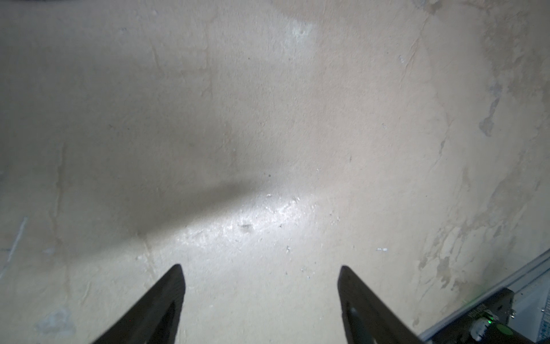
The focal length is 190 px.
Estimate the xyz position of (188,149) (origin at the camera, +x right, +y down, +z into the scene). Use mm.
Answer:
(-48, -10, 115)

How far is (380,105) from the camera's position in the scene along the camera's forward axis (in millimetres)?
161

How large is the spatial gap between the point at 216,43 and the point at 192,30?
0.52 inches

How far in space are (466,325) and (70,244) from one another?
0.47 metres

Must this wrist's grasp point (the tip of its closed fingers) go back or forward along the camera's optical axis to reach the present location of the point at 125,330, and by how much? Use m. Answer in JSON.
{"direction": "back", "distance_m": 0.035}

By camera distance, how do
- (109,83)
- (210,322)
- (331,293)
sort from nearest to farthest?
1. (109,83)
2. (210,322)
3. (331,293)

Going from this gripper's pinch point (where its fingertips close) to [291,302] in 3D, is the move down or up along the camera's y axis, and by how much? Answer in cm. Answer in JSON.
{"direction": "down", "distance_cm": 5.6}

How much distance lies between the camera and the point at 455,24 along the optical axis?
176 mm

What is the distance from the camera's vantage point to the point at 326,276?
0.17 metres

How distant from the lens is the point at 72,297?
10.7 cm

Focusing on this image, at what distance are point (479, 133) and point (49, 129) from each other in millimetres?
370

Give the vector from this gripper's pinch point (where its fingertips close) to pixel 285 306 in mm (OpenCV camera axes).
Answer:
(14, 58, 66)

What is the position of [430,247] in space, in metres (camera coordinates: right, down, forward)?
(0.187, 0.086, 0.223)

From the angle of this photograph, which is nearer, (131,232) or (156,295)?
(156,295)

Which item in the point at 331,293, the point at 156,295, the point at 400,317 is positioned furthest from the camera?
the point at 400,317

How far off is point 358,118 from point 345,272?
11.2 centimetres

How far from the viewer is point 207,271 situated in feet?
0.43

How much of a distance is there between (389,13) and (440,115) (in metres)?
0.11

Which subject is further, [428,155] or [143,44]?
[428,155]

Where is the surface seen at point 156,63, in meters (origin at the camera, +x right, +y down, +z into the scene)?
(-0.060, -0.052, 0.102)

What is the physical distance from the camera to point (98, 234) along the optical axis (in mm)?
106

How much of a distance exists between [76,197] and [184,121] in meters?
0.07

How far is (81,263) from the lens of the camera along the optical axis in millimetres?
105

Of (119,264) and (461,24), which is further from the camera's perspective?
(461,24)

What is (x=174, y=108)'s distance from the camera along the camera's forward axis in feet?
0.36

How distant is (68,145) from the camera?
0.312ft

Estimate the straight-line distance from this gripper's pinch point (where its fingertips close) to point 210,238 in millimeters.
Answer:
52
